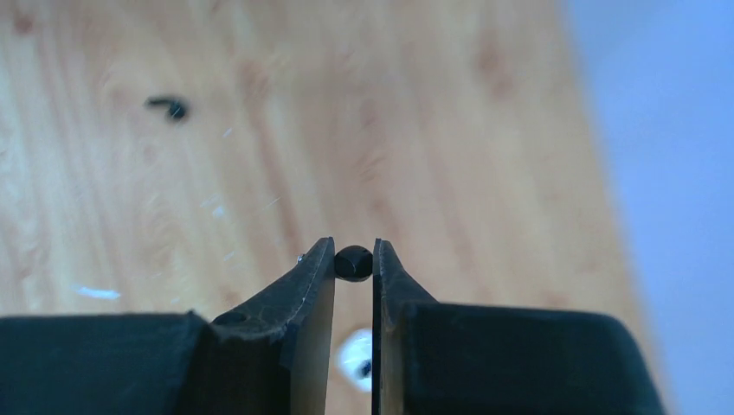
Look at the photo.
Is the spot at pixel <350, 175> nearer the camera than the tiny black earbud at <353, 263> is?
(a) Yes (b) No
b
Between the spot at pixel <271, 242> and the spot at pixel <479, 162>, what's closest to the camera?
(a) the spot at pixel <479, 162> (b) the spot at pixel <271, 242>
b
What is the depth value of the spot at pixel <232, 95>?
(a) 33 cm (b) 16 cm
a
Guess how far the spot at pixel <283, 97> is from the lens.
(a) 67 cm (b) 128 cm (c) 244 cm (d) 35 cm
d
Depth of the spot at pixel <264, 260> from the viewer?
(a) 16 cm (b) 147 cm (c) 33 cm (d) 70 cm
c
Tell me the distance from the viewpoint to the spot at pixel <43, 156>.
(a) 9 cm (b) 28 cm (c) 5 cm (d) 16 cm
b
